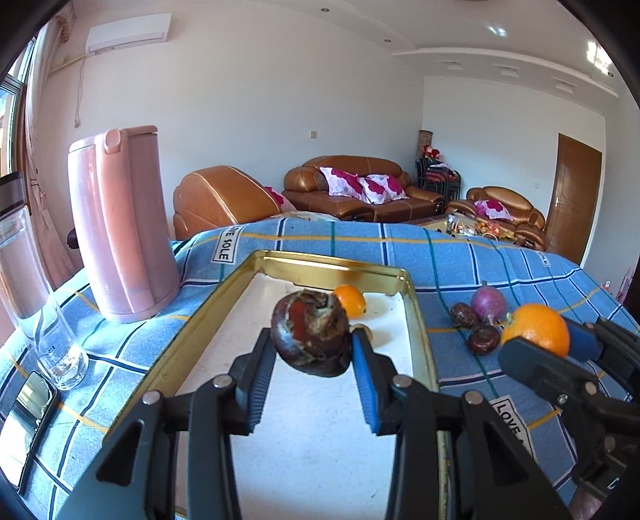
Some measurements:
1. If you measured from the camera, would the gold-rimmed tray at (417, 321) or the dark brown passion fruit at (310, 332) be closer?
dark brown passion fruit
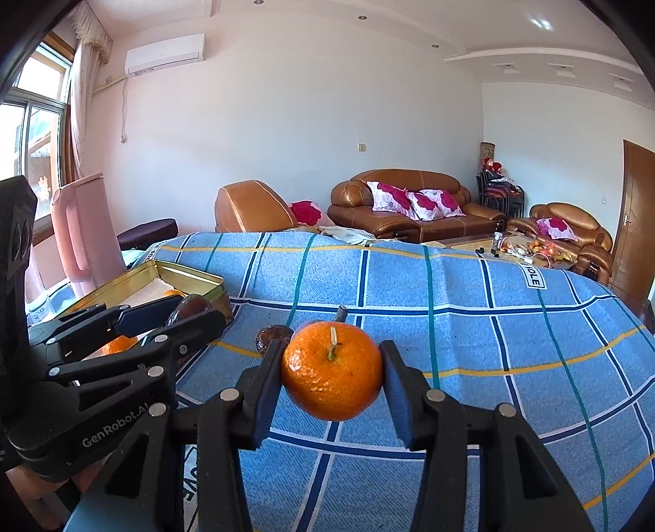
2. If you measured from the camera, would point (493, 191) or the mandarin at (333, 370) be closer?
mandarin at (333, 370)
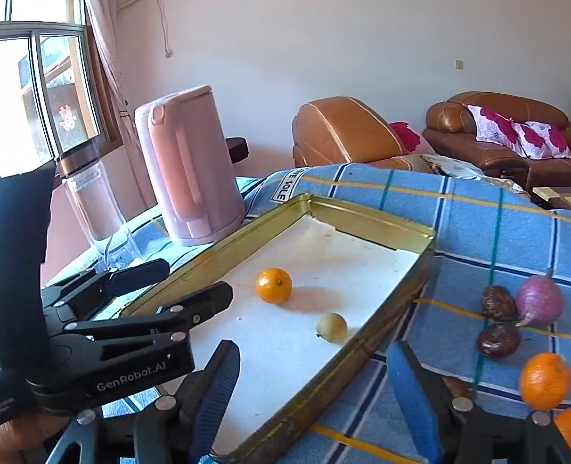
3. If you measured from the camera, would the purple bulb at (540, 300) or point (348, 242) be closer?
purple bulb at (540, 300)
